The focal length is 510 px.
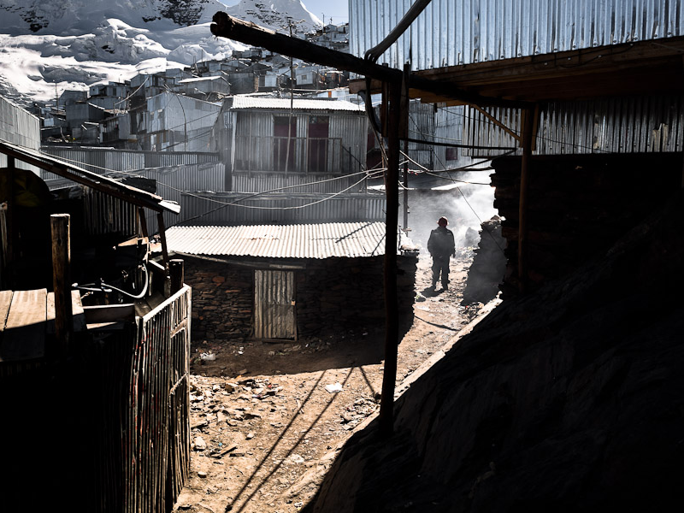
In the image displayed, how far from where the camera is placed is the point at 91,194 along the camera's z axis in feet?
29.3

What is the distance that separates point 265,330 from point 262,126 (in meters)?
7.62

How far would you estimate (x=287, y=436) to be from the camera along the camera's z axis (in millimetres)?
8465

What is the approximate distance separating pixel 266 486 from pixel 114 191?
4.80 metres

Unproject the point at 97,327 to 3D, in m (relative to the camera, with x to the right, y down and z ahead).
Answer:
(-2.25, 0.65, 4.61)

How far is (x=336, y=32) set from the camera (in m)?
55.2

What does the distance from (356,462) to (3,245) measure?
578 cm

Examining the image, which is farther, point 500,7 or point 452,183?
point 452,183

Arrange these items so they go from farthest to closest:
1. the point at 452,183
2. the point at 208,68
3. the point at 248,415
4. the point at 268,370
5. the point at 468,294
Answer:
the point at 208,68
the point at 452,183
the point at 468,294
the point at 268,370
the point at 248,415

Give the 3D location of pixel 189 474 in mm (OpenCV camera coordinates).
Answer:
(-2203, 3142, 7276)

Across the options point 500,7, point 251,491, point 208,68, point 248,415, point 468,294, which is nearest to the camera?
point 500,7

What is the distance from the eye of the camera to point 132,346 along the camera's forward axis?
15.9 feet

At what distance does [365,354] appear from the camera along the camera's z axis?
40.6ft

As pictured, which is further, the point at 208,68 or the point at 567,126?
the point at 208,68

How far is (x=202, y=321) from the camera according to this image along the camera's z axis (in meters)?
13.5

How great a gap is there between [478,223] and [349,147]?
1081cm

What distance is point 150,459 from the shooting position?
560cm

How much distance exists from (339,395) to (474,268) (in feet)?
27.4

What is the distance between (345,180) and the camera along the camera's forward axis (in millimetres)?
17753

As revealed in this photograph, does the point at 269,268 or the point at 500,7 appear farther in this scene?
the point at 269,268

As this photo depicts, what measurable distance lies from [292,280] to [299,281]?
0.20 m

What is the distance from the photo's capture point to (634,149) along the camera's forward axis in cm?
659

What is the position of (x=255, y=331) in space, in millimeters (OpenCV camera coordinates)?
(-2363, 2038, 13751)
